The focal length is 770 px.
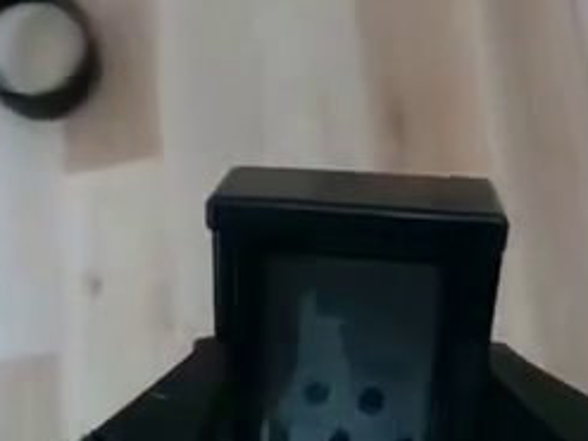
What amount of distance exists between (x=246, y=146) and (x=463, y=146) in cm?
8.3

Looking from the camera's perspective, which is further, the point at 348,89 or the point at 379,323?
the point at 348,89

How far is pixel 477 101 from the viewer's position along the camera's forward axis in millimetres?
280

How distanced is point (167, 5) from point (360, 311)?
0.262 m

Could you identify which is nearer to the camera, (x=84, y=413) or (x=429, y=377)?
(x=429, y=377)

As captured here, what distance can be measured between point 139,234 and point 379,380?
0.739 ft

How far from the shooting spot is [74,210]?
12.76 inches

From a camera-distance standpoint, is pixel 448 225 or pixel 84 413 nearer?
pixel 448 225

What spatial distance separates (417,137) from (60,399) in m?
0.174

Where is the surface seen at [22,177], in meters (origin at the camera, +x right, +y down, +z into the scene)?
(-0.118, -0.019, 0.336)

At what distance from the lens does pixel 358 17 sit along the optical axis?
0.301 metres

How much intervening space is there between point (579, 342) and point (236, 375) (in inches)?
7.19

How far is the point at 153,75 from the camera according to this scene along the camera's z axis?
0.326 metres

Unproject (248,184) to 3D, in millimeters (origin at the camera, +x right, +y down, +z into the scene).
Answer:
(-6, -5, 100)

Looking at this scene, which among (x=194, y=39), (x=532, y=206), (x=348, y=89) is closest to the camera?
(x=532, y=206)

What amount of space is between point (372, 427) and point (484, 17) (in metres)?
0.218

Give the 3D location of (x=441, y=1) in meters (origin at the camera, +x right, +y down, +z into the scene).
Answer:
(0.055, -0.081, 0.292)

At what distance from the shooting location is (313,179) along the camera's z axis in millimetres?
103

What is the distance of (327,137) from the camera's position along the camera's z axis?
295 millimetres

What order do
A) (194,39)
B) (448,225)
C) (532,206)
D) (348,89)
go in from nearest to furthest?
(448,225) → (532,206) → (348,89) → (194,39)

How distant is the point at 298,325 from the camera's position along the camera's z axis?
99 millimetres

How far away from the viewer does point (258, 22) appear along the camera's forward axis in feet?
1.033

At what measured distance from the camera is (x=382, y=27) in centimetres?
29.7
